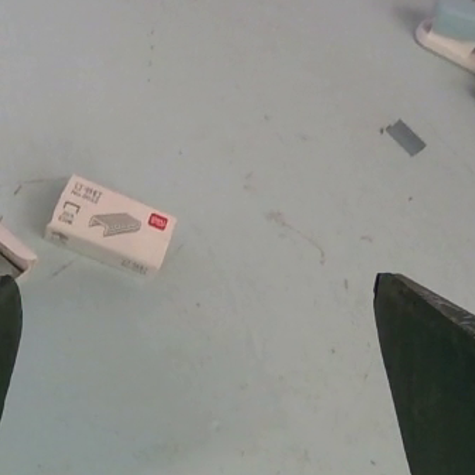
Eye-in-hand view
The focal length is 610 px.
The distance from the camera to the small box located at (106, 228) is 28 cm.
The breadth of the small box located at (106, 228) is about 3 cm.
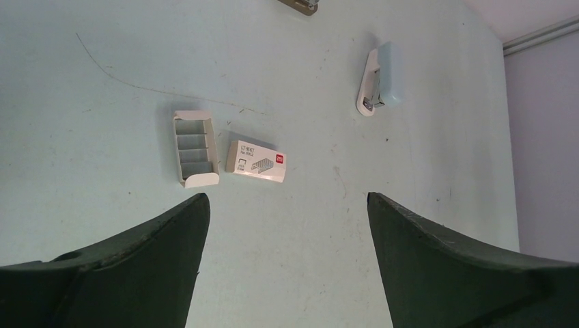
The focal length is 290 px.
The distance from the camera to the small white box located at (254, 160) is 27 cm.
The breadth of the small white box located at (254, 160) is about 3 cm.
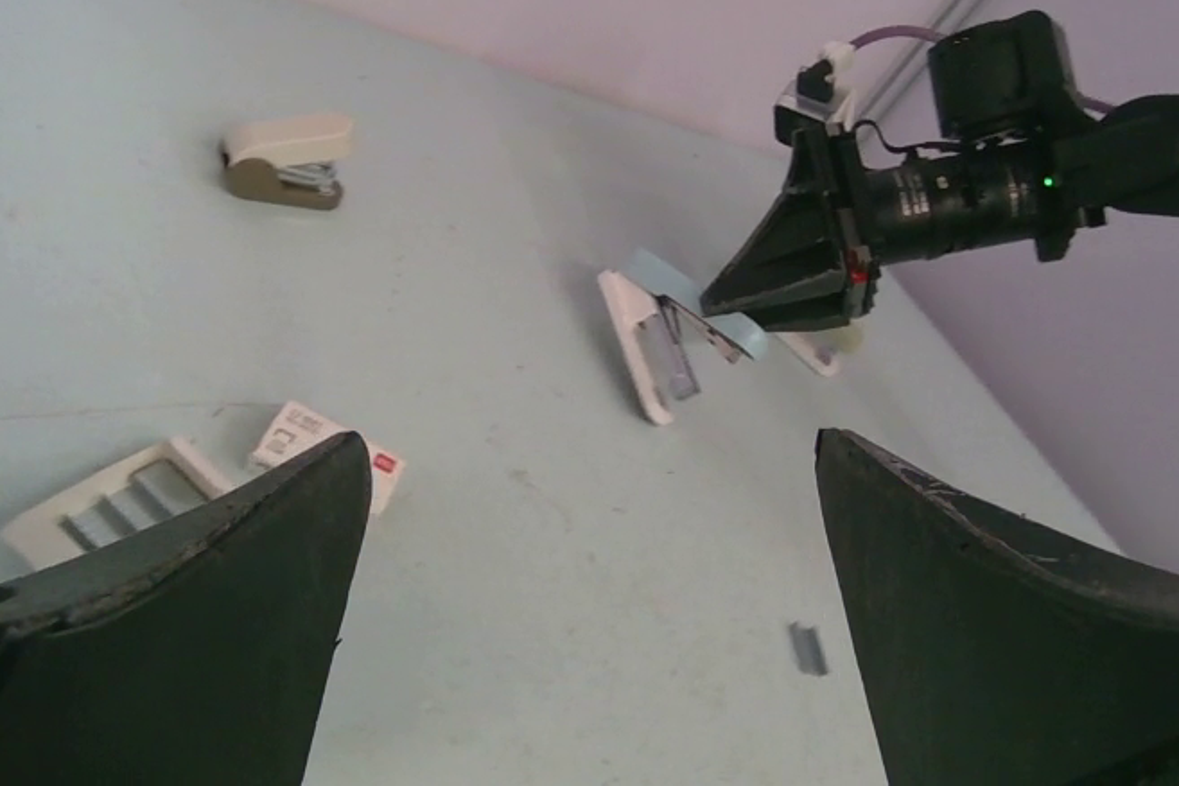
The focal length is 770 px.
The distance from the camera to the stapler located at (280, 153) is 40 cm.
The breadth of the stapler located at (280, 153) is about 6 cm.
